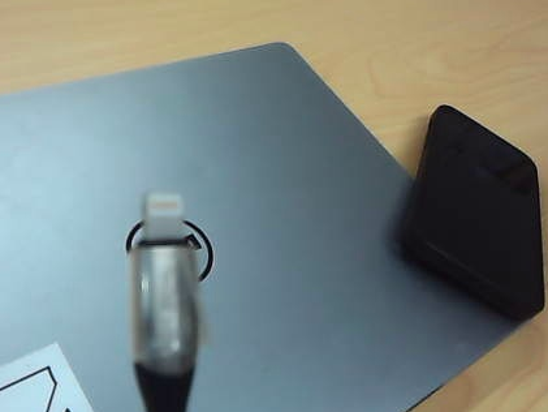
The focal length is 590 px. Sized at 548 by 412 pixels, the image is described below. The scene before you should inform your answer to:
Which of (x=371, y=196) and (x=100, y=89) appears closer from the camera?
(x=100, y=89)

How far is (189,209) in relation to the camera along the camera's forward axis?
0.284m

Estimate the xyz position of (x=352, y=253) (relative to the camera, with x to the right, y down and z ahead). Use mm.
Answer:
(39, 24, 302)

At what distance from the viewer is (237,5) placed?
17.74 inches

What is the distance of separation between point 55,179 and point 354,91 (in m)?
0.237

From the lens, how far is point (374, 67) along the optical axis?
45.9 centimetres

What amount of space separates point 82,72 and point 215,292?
0.564 ft

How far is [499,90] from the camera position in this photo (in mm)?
497

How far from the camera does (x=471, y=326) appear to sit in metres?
0.299

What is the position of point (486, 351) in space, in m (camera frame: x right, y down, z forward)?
(0.103, 0.071, 0.293)

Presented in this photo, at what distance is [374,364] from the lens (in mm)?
265

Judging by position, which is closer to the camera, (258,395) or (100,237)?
(258,395)

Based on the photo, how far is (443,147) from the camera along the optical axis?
0.378 m

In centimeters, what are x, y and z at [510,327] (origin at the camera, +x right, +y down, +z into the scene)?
(12.0, 6.2, 30.7)

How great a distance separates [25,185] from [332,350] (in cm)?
15.6

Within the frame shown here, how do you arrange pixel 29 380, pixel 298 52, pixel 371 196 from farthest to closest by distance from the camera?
pixel 298 52 > pixel 371 196 > pixel 29 380

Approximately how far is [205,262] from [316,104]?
14.8 centimetres

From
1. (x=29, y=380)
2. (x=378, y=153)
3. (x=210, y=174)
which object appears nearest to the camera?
(x=29, y=380)

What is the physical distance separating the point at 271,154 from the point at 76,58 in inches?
5.32

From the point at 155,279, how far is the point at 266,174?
0.236m

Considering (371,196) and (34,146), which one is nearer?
(34,146)

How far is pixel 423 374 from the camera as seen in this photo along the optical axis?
0.889 feet

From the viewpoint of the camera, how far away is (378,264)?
0.304 meters
